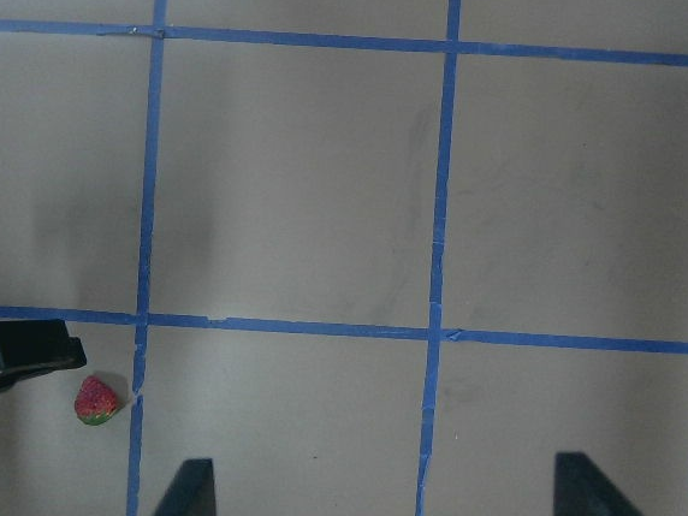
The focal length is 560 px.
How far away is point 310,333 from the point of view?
464mm

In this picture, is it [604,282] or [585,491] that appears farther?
[604,282]

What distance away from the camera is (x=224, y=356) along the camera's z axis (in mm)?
464

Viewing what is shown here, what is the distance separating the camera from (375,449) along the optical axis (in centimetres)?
46.7

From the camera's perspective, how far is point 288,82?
0.459 meters

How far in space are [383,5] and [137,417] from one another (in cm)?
39.7

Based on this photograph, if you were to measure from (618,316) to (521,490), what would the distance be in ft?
0.547

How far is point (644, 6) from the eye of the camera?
0.459 metres

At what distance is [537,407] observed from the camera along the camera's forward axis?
46.7cm

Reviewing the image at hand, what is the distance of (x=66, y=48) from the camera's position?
457mm

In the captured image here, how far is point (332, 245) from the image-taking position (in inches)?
18.22

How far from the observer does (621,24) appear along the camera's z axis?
0.459 meters

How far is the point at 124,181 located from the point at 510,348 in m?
0.349

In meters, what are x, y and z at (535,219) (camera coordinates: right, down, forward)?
(0.158, -0.032, 0.463)

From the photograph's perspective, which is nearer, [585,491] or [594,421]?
[585,491]

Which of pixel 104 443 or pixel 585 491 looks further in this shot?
pixel 104 443

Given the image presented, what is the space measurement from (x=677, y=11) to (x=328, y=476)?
18.89 inches

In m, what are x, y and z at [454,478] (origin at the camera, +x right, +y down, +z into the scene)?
(0.093, 0.186, 0.468)

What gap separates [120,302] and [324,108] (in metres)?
0.232

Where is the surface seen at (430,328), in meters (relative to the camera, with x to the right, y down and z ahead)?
(0.072, 0.059, 0.465)

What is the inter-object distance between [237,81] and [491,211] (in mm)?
234
